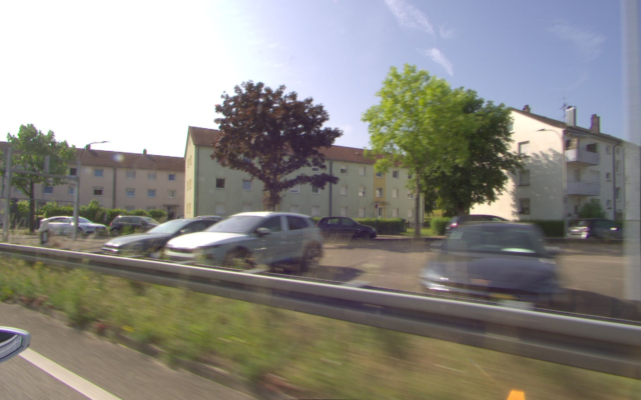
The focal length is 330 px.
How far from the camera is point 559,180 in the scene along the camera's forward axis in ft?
96.9

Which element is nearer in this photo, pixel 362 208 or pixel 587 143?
pixel 587 143

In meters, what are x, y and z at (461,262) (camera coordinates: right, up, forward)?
(1.92, -0.74, 4.47)

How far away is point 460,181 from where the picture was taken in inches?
1113

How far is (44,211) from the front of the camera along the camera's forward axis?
132 ft

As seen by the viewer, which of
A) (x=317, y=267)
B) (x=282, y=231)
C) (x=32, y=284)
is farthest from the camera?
(x=317, y=267)

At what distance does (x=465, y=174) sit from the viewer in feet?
91.5

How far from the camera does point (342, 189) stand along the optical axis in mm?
42481

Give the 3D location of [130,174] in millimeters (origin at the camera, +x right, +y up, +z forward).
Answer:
(-29303, 4666, 50278)

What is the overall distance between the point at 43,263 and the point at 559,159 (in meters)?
35.9

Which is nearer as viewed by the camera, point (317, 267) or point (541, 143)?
point (317, 267)

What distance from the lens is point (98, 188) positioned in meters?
48.3

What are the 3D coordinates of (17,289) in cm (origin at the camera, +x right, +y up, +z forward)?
(-488, -129, 527)

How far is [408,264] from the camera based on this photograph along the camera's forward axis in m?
10.4

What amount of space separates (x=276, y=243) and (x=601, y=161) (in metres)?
38.2

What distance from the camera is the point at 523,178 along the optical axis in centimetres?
3241

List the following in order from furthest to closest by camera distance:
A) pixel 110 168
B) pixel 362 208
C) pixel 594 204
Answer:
pixel 110 168
pixel 362 208
pixel 594 204

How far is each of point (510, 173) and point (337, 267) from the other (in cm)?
3069

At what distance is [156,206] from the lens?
51657 millimetres

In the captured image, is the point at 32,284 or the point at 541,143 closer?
the point at 32,284

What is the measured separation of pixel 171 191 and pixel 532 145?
5414 cm

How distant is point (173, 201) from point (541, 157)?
49.8 metres

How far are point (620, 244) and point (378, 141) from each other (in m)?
13.8
